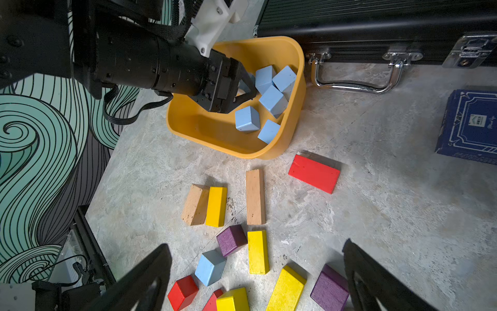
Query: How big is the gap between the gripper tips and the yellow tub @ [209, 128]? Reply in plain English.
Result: Straight-line range from the fingertips to the yellow tub @ [209, 128]: 28.0 centimetres.
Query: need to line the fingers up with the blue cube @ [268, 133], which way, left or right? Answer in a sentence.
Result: To line up with the blue cube @ [268, 133], the gripper must shift right.
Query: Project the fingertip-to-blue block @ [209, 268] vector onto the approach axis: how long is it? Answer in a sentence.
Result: The forward distance from the fingertips along the tool axis to the blue block @ [209, 268] is 9.2 centimetres.
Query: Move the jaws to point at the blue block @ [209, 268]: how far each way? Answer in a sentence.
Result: Getting the TCP in line with the blue block @ [209, 268] takes 6.2 centimetres to the left and 16.0 centimetres down.
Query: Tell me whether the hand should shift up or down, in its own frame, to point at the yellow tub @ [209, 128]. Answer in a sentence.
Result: In the tool frame, pointing straight at the yellow tub @ [209, 128] requires the gripper to move down.
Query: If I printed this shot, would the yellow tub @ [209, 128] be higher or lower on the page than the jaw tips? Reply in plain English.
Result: In the shot, the yellow tub @ [209, 128] appears higher than the jaw tips.
